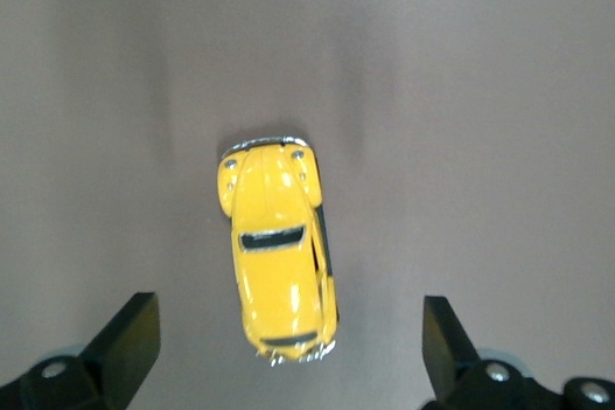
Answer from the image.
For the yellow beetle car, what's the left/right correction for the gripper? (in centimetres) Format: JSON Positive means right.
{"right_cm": -1.3}
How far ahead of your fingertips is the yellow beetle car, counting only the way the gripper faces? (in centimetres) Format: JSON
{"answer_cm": 3.7}
